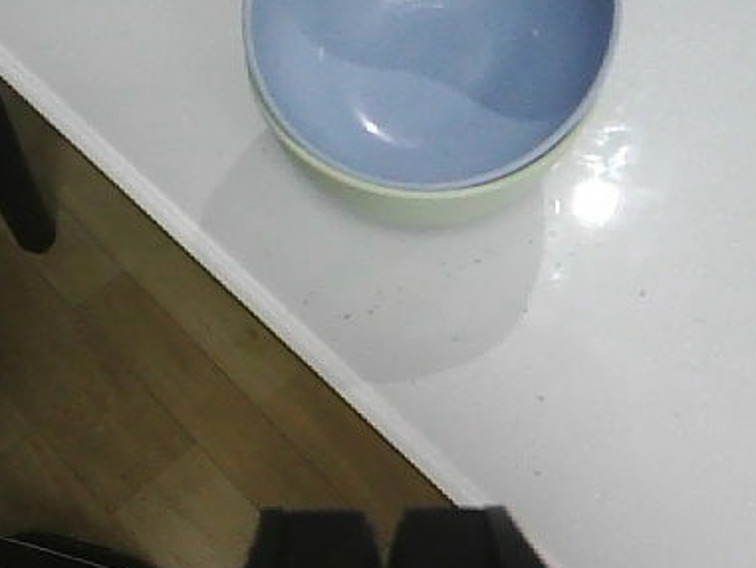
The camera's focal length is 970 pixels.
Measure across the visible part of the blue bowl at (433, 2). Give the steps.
Physical size ~ 13.2 cm
Opposite edges: (245, 28), (612, 28)
Size in pixels = 612 - 245 = 367 px
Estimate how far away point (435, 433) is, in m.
0.362
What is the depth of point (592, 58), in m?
0.352
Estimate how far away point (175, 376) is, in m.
1.146
